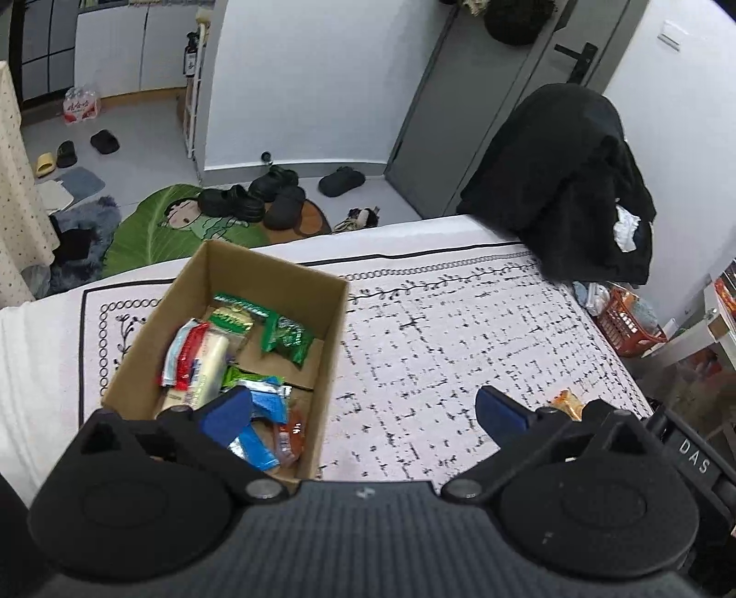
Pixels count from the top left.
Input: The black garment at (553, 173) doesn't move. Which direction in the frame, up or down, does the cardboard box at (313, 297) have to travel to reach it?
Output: up
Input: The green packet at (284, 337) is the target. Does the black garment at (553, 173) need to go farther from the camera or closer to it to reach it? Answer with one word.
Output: closer
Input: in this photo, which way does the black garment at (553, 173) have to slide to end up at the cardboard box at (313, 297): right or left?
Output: left
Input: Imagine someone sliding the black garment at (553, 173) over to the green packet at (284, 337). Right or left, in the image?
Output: left
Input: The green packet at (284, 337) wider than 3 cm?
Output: Yes.
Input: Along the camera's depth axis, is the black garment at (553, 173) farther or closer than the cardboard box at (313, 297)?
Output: farther
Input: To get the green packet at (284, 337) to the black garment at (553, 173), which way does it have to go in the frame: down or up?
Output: up
